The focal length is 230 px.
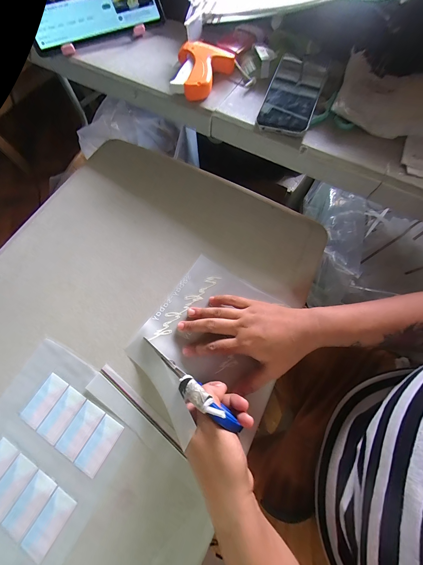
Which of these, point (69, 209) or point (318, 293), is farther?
point (318, 293)

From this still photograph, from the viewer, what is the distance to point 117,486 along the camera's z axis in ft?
0.878

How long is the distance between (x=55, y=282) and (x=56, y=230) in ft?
0.303

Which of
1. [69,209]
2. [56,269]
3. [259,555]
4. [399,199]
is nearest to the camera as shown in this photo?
[259,555]

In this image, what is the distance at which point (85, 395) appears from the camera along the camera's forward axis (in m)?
0.302

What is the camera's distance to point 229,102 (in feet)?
1.206

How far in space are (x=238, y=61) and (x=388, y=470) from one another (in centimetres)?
57.6

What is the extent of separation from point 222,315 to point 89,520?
275 millimetres

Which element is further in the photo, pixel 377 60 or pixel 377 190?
pixel 377 60

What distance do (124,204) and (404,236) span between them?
592 mm

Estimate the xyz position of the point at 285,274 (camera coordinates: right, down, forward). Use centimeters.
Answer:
(11.4, -1.2, 35.4)

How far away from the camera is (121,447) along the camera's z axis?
0.282m

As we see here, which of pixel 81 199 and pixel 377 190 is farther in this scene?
pixel 81 199

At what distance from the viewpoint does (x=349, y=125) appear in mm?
345

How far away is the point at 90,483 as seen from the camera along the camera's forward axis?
0.271m

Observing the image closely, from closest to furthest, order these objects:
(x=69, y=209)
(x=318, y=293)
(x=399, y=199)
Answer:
(x=399, y=199)
(x=69, y=209)
(x=318, y=293)

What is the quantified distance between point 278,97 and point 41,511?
2.014ft

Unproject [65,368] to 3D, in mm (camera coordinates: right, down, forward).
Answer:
(-199, 117, 314)

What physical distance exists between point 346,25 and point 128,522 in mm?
765

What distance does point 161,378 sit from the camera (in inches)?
11.26

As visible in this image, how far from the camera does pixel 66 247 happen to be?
37.2cm

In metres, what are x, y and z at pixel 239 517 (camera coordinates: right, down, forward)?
(0.023, 0.190, 0.186)

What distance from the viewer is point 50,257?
0.365m
